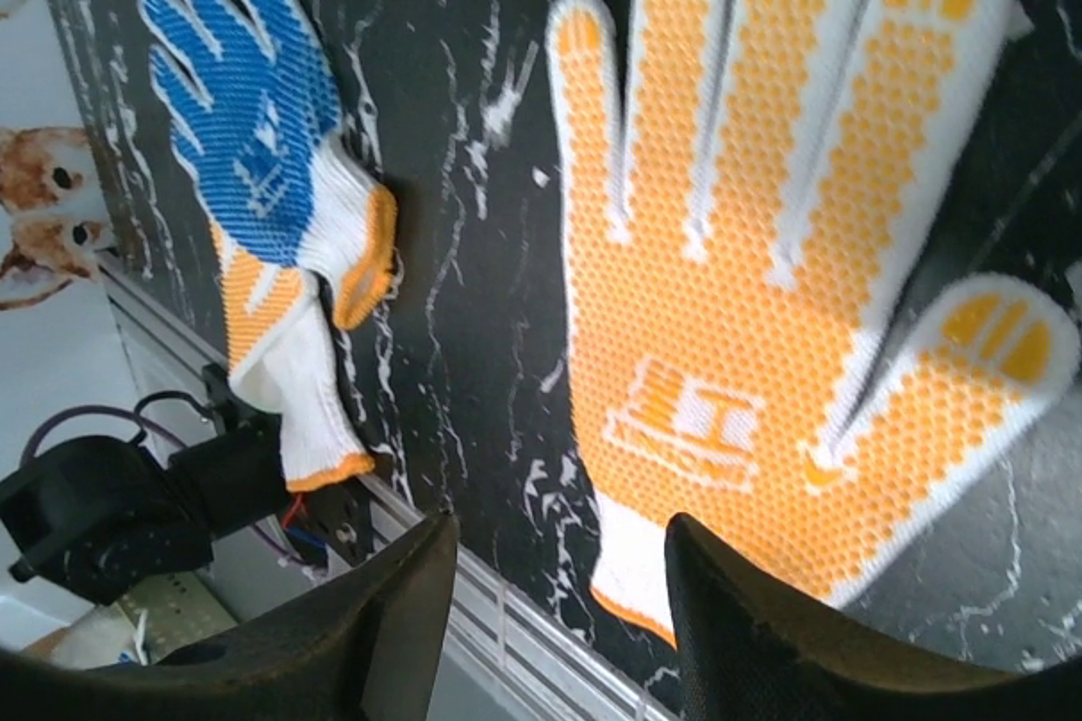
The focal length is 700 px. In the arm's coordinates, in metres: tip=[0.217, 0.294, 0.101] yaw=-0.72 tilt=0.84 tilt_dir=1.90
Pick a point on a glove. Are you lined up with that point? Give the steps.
Glove: pixel (743, 231)
Where the gripper would land if it went straight down: (754, 413)
Gap right in the image: about -0.010 m
Gap up in the image: about 0.050 m
Image right, in the arm's axes = (cos(yaw), sin(yaw)) = (cos(-0.72), sin(-0.72)) = (0.752, -0.659)
Image up, in the arm's axes = (-sin(yaw), cos(yaw)) = (0.659, 0.752)
Move = gap right * image right + gap up * image up = -0.010 * (0.752, -0.659) + 0.050 * (0.659, 0.752) = (0.025, 0.044) m
New position = tip + move = (0.217, 0.294) + (0.025, 0.044) = (0.242, 0.338) m
Distance to move = sqrt(0.025^2 + 0.044^2) = 0.051 m
Lined up (within 0.02 m)? 0.051 >= 0.02, so no
